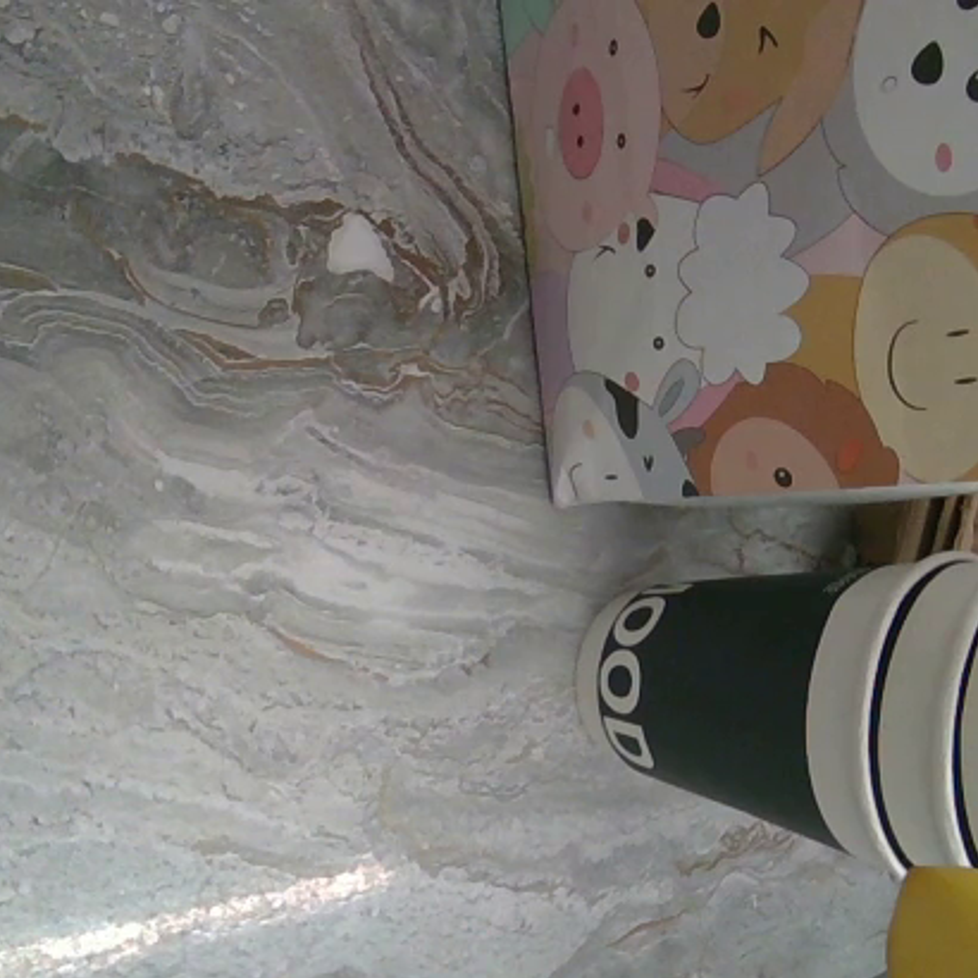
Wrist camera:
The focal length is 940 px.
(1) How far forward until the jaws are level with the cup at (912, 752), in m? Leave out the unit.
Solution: 0.102
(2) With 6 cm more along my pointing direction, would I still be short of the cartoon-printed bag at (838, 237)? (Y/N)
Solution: Y
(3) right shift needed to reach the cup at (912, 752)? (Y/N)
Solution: Y
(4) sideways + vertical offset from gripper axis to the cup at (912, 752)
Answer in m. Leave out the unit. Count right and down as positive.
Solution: 0.111, 0.054
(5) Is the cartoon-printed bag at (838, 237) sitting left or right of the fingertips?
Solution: right
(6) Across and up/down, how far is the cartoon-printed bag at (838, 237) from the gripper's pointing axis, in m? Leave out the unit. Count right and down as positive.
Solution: 0.088, -0.052
